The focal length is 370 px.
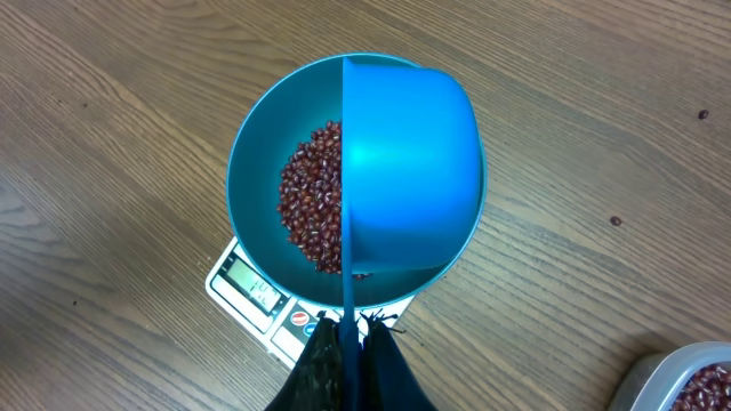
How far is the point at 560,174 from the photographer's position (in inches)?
12.42

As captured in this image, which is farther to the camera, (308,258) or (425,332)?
(425,332)

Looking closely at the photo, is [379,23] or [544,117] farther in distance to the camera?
[379,23]

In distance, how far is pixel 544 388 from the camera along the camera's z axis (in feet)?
0.94

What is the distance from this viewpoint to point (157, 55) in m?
0.40

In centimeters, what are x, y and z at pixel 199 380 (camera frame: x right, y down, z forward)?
(-14.5, 15.7, 32.7)

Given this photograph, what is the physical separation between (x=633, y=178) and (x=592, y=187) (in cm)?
3.4

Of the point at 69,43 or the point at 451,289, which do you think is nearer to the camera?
the point at 451,289

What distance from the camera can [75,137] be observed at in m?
0.39

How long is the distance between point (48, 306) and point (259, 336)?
22.8cm

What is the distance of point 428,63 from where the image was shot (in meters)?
0.35

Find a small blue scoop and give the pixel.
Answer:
[407, 171]

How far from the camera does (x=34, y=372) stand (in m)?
0.35

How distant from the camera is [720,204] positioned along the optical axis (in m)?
0.29

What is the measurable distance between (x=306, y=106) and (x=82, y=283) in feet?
0.95

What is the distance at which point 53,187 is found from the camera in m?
0.39

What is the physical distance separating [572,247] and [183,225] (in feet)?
1.15

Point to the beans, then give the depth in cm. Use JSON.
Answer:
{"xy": [311, 200], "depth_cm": 28.1}

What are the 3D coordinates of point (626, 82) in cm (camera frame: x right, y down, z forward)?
(23.2, -10.7, 32.2)

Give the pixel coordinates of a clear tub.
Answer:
(682, 379)
